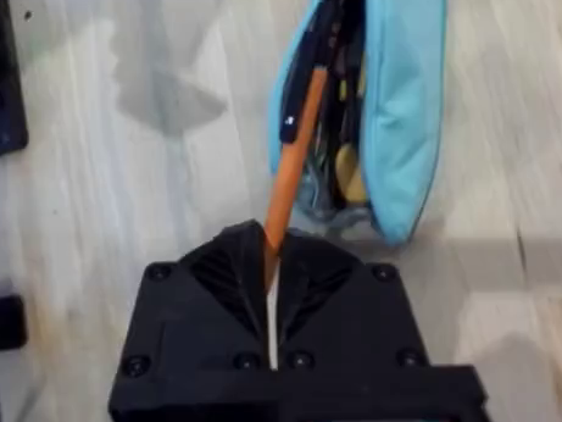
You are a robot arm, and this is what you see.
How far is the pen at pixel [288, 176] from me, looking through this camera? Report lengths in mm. I'd say 190 mm.
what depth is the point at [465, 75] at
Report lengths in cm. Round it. Looks like 32 cm.
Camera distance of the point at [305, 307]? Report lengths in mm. I'd say 151 mm.
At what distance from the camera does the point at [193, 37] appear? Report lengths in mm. Looks like 364 mm.
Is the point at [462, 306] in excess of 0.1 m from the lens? Yes.
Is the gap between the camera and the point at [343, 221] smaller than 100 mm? No.
